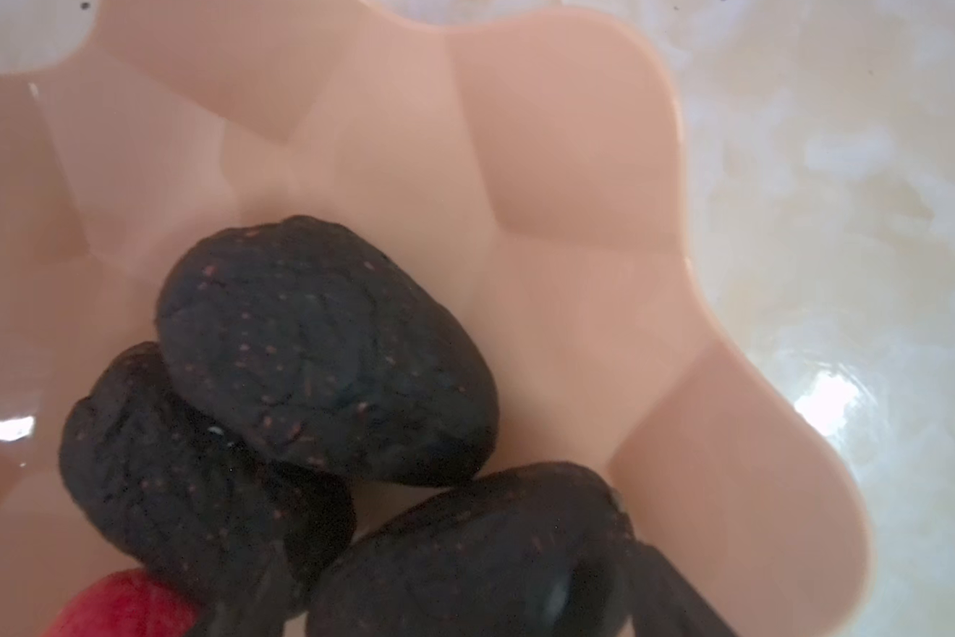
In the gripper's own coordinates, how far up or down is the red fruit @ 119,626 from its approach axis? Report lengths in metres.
Go 0.030 metres down.

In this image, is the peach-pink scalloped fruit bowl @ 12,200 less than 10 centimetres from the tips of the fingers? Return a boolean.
false

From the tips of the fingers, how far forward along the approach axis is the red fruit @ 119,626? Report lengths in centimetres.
The red fruit @ 119,626: 1.0 centimetres.

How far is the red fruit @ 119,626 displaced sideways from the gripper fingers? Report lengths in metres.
Estimate: 0.079 metres left.

